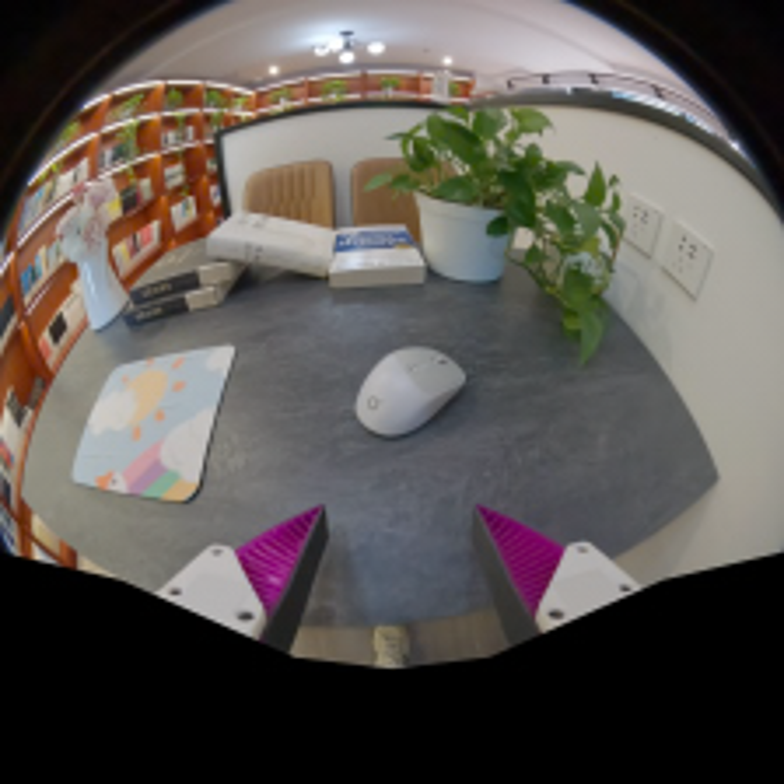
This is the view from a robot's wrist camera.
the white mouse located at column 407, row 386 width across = 6.2 cm.
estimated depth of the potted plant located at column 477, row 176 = 27.8 cm.
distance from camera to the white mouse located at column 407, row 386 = 24.9 cm.
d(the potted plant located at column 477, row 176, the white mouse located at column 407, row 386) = 25.9 cm.
